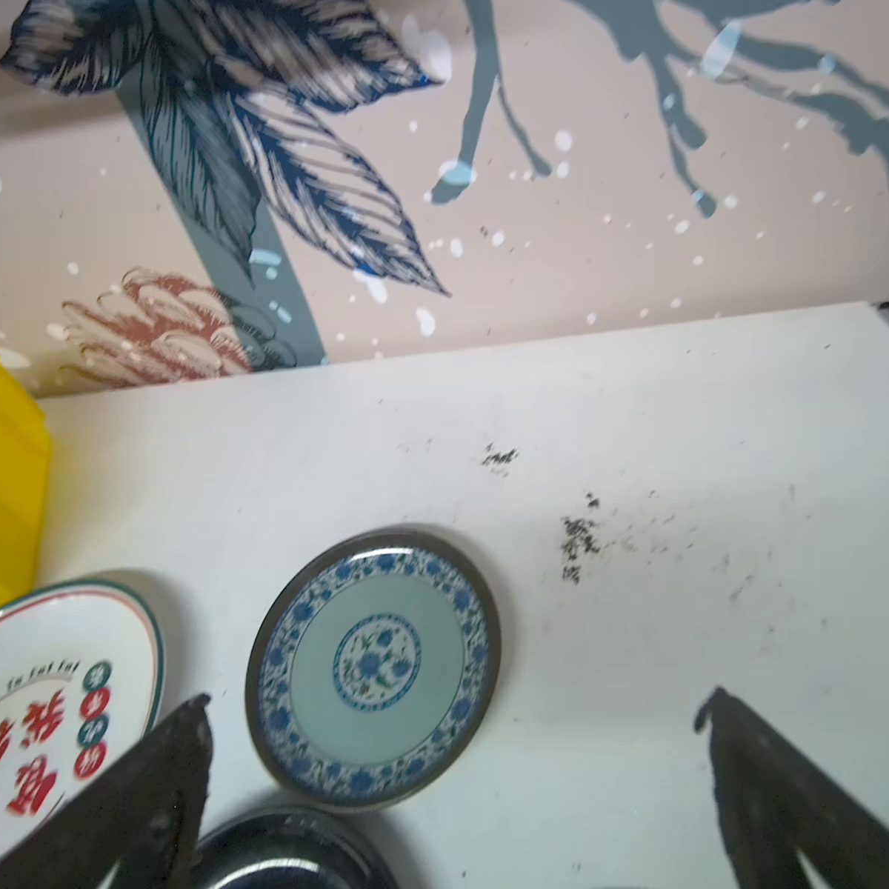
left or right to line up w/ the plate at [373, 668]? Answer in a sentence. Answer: To grasp the plate at [373, 668], the jaws have to slide left.
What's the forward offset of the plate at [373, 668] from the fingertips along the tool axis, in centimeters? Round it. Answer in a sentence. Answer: The fingertips would draw even with the plate at [373, 668] after a forward move of 15 cm.
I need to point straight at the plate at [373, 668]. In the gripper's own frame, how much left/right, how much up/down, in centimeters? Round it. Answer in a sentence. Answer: It's 5 cm to the left and 16 cm down in the gripper's frame.
